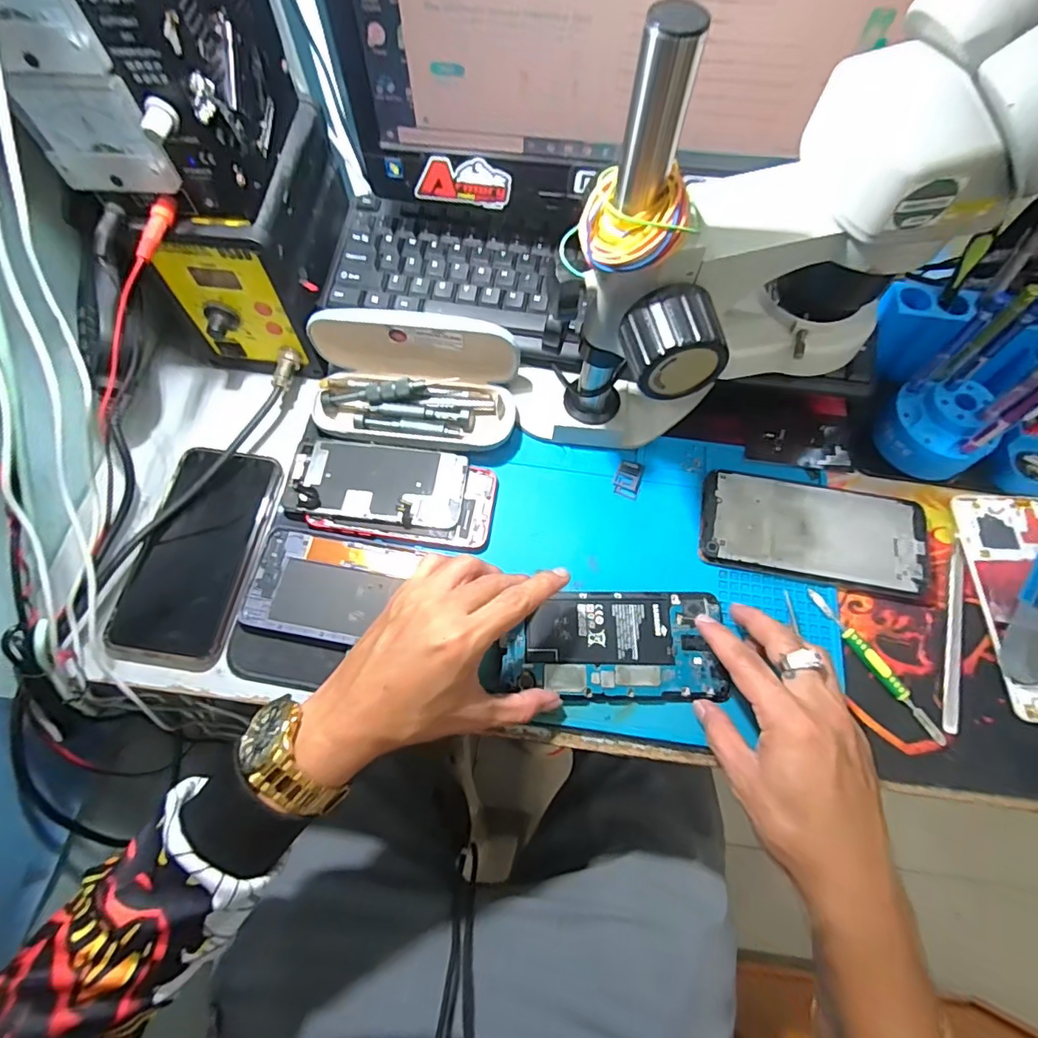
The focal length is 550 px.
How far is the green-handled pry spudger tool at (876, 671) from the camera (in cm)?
37.7
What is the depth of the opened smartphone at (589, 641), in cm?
37.7
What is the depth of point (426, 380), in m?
0.390
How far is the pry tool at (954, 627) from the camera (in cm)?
38.5
